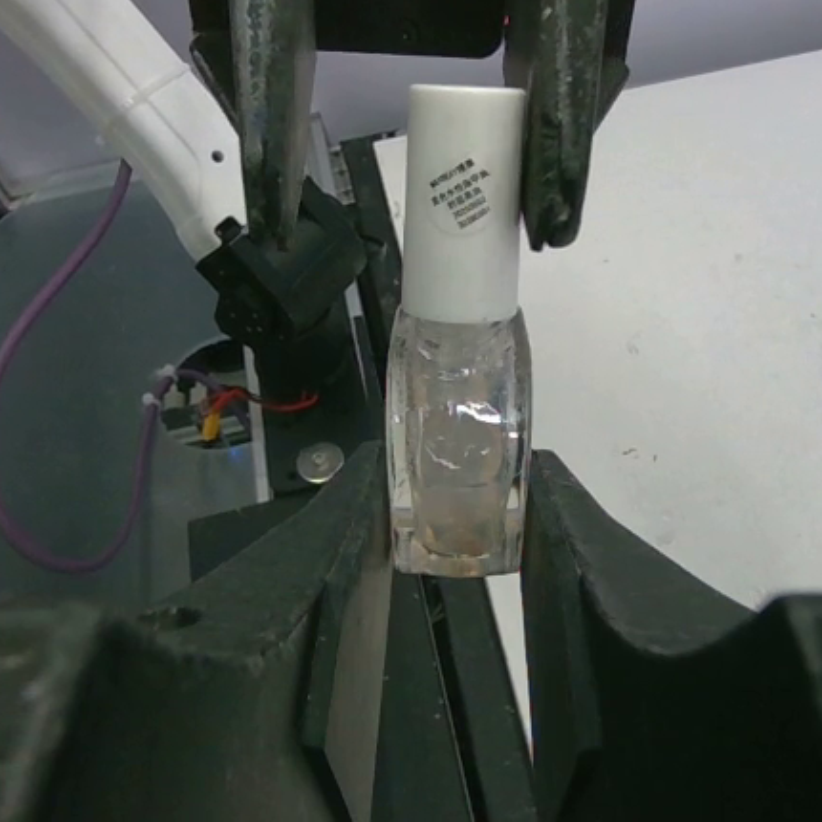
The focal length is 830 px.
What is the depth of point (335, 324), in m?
0.55
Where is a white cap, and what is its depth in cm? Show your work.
Location: (465, 123)
Opposite edges: (457, 322), (468, 87)
Apparent size = √((468 - 457)² + (322 - 87)²) = 235 px
True size ≈ 2.9 cm
Distance = focal length · true size / apparent size = 830 · 2.9 / 235 = 10.2 cm
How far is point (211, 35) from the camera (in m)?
0.15
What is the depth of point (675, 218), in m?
0.65
